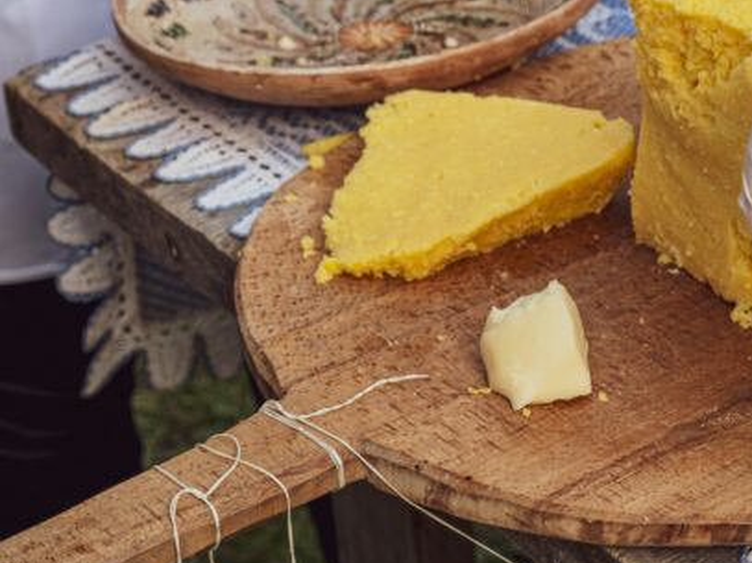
The block of polenta near [734, 69] is how far from the camera? (Unit: mm) 1146mm
Give me the range from the camera to the polenta slice. (Unit: mm) 1227mm
At what distance from the camera does the piece of butter near [536, 349] appear? (Unit: mm) 1101mm
Quick one: depth of the surface at [63, 148]? (Unit: mm) 1353mm
depth of the surface at [501, 364]
(Unit: mm) 1105mm
For the surface at [344, 111] and the surface at [235, 455], which is farther from the camera? The surface at [344, 111]
